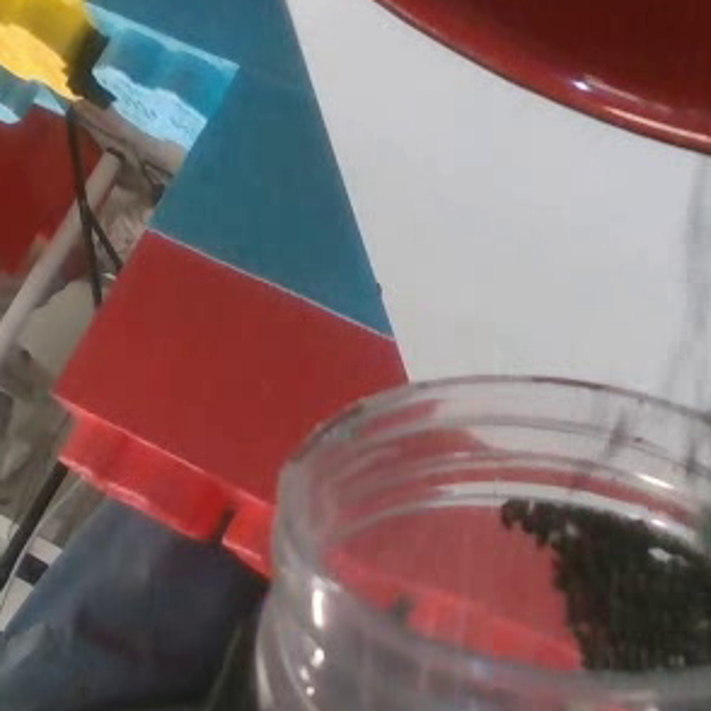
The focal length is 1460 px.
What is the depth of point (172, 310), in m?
1.07
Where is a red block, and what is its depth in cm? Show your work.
Location: (204, 376)
Edge pixels: (157, 519), (282, 290)
Apparent size = √((282 - 157)² + (519 - 290)²) = 261 px
Real size ≈ 18.9 cm
Distance from the camera = focal length · real size / apparent size = 1460 · 18.9 / 261 = 105.7 cm
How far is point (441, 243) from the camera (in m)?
0.50
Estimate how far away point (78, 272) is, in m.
2.65
